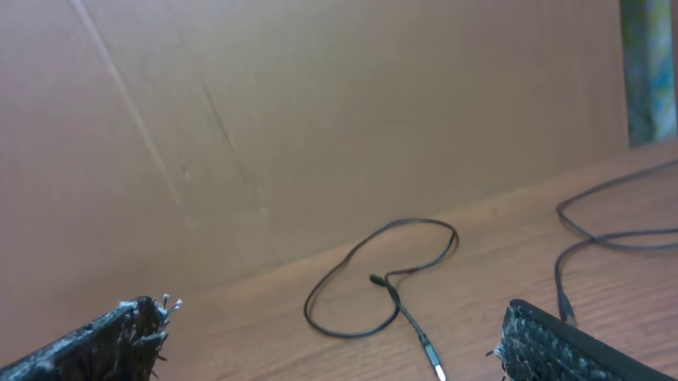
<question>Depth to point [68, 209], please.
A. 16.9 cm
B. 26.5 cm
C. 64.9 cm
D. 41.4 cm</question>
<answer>C</answer>
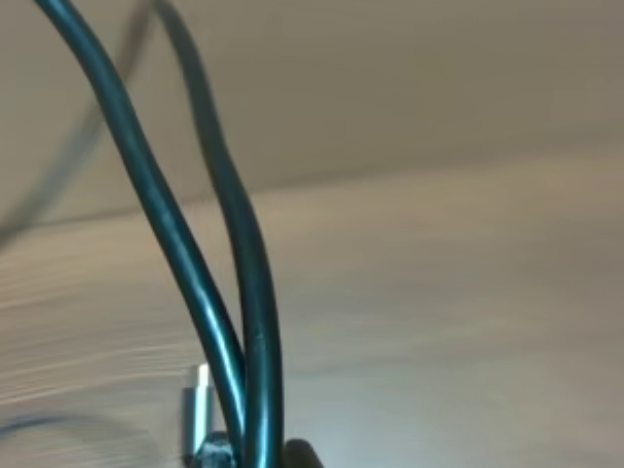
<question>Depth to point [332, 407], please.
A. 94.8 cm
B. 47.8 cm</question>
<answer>B</answer>
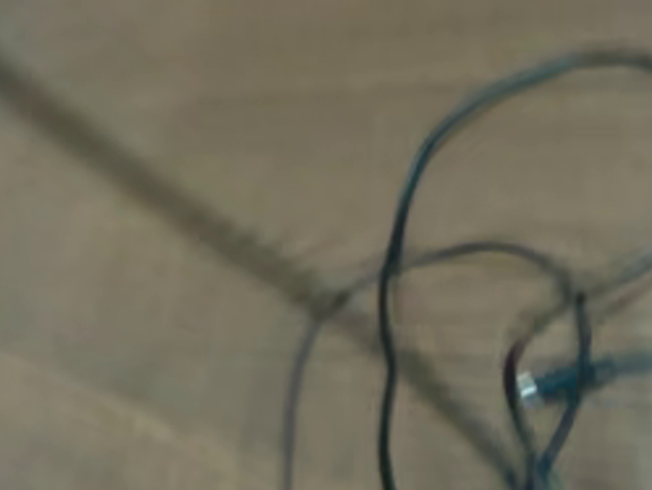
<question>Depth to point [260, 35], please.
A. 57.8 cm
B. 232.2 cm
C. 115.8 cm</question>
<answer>A</answer>
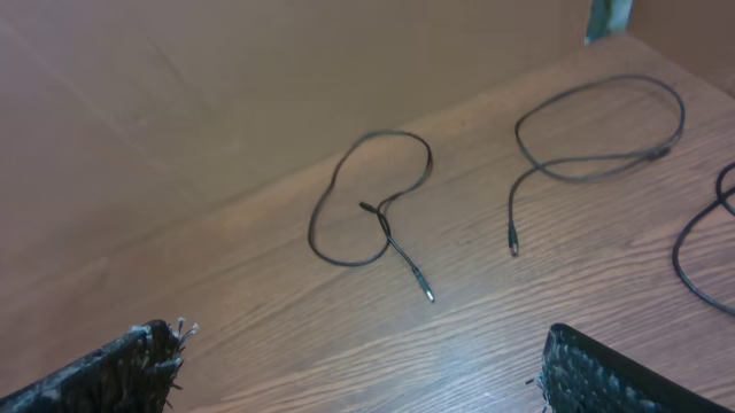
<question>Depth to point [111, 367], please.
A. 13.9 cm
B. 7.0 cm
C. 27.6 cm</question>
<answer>B</answer>
